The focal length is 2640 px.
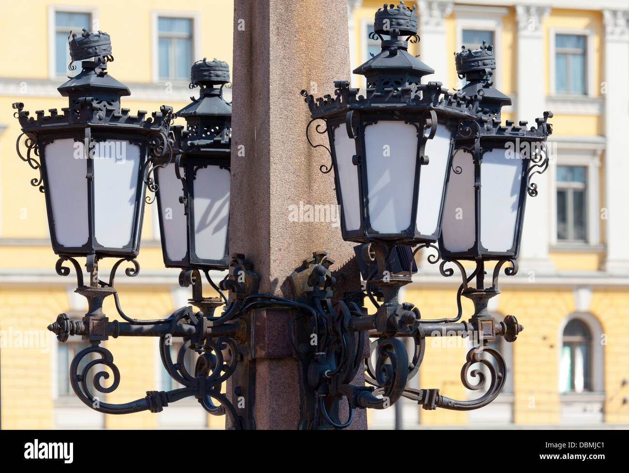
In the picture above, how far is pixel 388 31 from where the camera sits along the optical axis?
8344mm

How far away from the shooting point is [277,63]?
914cm

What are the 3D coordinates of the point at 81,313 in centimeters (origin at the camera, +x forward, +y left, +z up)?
(5116, 452, -150)

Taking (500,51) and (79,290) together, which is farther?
(500,51)

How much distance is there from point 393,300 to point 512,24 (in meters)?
47.6

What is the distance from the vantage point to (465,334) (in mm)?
9359

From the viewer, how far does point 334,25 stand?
30.7 ft

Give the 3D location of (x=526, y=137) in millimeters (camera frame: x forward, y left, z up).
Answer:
(9969, -800, 374)

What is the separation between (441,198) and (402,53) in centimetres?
47

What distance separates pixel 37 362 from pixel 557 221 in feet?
39.6

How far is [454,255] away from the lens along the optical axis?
9703 millimetres

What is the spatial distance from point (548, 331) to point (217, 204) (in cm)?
4442

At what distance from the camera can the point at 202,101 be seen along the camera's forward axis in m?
10.5

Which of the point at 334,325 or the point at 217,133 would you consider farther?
the point at 217,133

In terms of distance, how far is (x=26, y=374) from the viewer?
1917 inches

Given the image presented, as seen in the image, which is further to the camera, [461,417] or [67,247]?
[461,417]

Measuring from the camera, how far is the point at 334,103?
7.99 meters

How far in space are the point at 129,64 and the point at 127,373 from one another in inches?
237

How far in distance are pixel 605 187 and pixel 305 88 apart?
152 ft

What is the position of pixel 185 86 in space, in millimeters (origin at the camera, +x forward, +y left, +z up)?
(50687, 2471, 2874)

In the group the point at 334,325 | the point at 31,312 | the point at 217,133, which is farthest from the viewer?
the point at 31,312

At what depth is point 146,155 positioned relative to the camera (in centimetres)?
878

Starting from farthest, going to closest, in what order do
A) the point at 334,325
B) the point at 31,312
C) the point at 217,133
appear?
the point at 31,312, the point at 217,133, the point at 334,325
